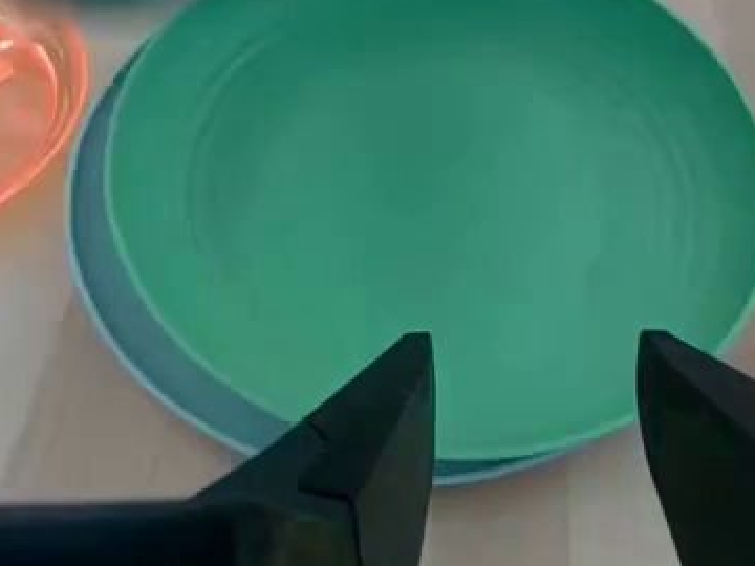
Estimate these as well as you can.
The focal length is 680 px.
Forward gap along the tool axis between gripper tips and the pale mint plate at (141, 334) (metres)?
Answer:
0.108 m.
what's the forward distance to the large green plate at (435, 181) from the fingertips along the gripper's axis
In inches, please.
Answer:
7.2 in.
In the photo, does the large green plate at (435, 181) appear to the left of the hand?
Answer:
Yep.
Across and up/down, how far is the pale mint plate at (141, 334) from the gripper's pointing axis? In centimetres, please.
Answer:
11.9 cm to the left and 4.6 cm down.
